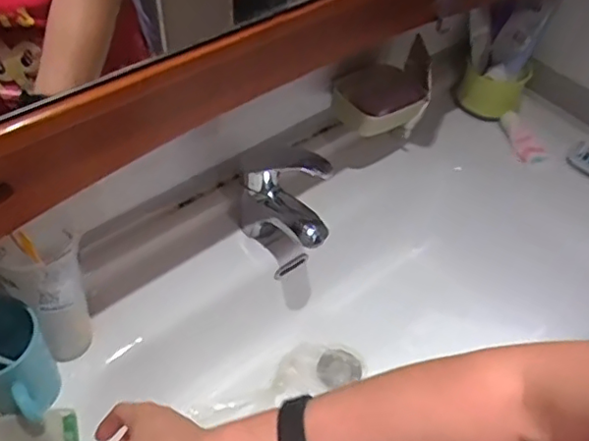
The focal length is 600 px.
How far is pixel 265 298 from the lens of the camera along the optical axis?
2.660ft

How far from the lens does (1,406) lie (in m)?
0.571

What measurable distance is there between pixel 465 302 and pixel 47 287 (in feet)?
1.874

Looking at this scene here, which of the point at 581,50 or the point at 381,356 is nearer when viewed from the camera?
the point at 381,356

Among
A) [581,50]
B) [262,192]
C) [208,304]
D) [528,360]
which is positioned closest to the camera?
[528,360]

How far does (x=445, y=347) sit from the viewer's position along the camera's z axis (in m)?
0.858

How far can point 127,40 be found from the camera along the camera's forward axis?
933 mm

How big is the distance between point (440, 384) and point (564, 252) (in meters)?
0.538

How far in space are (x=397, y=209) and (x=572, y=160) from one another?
26.3 centimetres

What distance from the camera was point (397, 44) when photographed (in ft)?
2.699

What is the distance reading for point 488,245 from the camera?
87.0 cm

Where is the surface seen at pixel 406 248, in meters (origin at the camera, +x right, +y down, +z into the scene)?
(0.165, 0.040, 0.881)

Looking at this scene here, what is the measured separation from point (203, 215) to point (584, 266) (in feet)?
1.720

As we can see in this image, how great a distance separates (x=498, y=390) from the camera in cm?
36.3

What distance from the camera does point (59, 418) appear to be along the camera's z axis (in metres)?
0.576

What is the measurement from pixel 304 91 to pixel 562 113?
45.3 cm

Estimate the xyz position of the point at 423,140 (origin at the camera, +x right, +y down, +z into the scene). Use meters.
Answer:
(0.193, -0.120, 0.894)

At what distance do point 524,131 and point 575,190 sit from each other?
115 mm

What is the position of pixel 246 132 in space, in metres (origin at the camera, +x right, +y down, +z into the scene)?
(-0.068, -0.125, 0.839)

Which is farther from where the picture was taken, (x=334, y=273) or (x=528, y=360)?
(x=334, y=273)

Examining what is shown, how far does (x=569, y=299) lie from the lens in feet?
2.738

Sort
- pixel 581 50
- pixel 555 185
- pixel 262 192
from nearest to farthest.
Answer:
1. pixel 262 192
2. pixel 555 185
3. pixel 581 50

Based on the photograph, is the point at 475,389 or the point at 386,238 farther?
the point at 386,238
